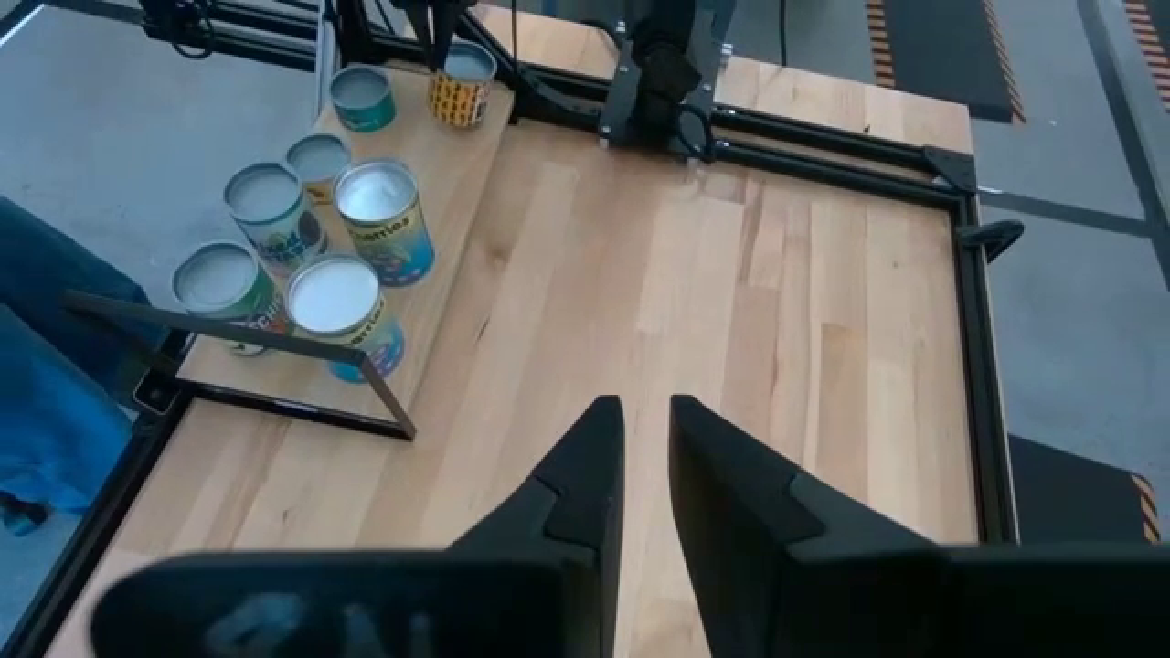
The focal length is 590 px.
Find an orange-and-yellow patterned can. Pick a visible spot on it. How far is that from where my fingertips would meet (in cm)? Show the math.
Where the fingertips would meet: pixel (641, 426), depth ≈ 10.9 cm
Orange-and-yellow patterned can: pixel (461, 83), depth ≈ 59.1 cm
Forward = object depth - fingertip depth = 59.1 - 10.9 = 48.2 cm
Right of the fingertips ≈ -13.3 cm
Down from the fingertips ≈ -26.2 cm
Straight-line distance = √(forward² + right² + down²) = √(48.2² + (-13.3)² + (-26.2)²) = 56.4 cm
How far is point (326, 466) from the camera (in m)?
0.515
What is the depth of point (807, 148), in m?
0.718
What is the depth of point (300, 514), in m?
0.495
